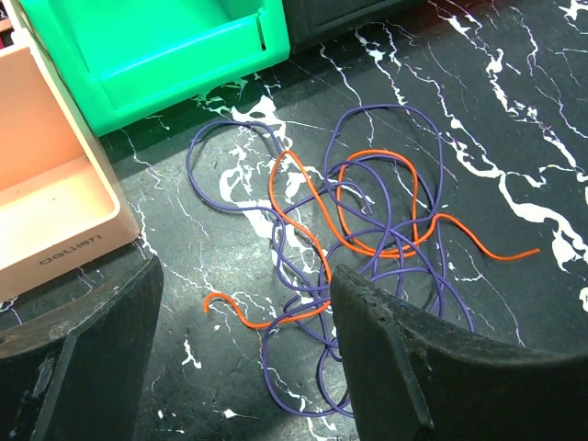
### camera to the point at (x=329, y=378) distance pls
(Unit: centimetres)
20.8cm.

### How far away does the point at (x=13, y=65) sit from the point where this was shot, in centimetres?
14.7cm.

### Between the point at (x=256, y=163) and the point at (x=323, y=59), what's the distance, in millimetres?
89mm.

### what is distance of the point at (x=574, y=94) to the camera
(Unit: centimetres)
28.6cm.

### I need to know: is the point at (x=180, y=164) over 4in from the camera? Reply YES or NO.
YES.

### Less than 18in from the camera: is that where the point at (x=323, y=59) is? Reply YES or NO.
YES.

